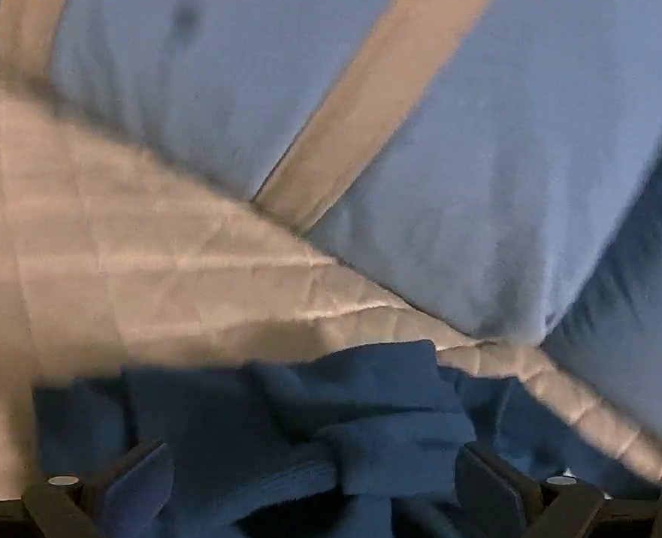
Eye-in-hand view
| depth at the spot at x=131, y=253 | 24.6 cm. |
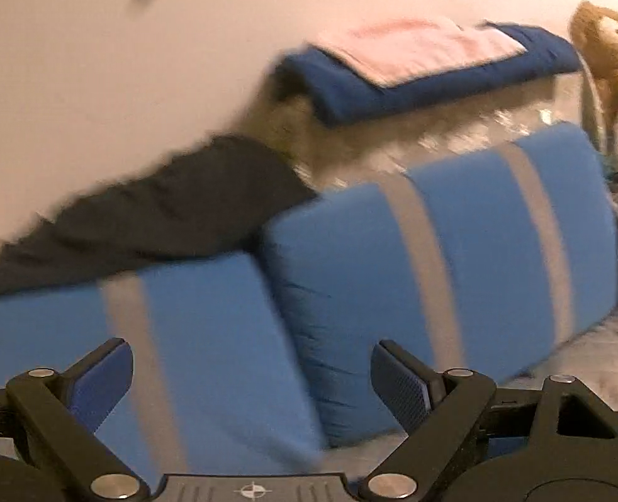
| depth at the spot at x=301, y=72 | 61.3 cm. |
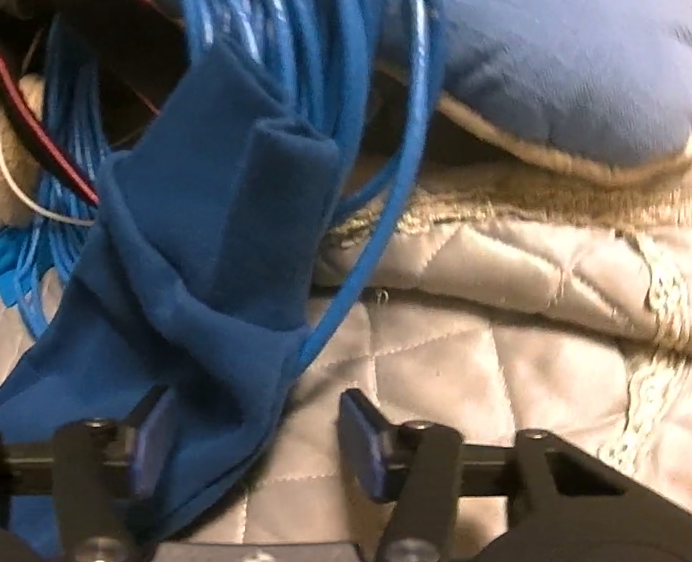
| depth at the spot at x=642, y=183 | 16.3 cm. |
